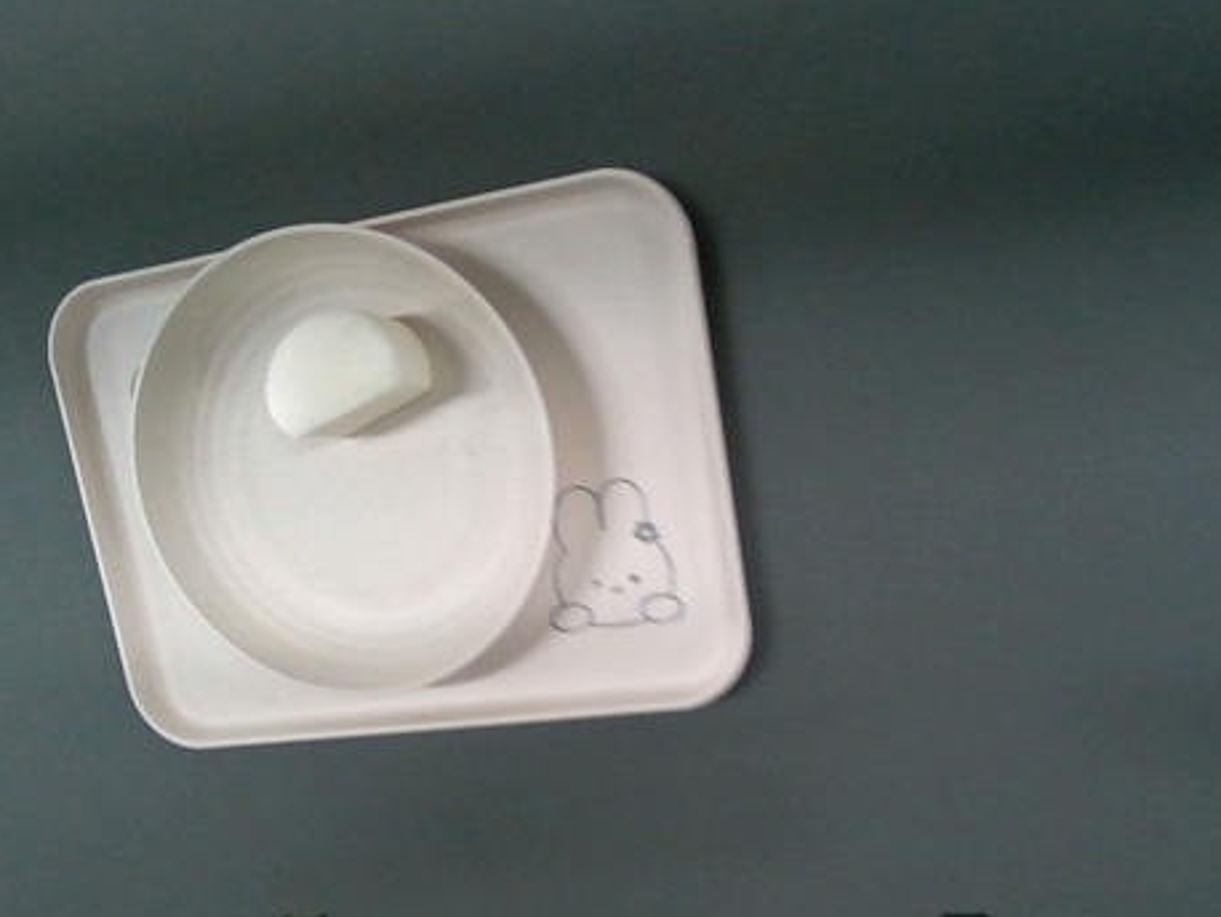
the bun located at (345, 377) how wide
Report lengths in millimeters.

I'd estimate 61 mm.

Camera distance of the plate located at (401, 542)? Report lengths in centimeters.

Looks like 44.6 cm.

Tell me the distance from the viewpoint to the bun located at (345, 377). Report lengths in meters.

Its depth is about 0.386 m.

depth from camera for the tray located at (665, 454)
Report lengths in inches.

About 16.6 in.

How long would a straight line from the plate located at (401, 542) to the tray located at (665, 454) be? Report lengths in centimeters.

The distance is about 12.2 cm.

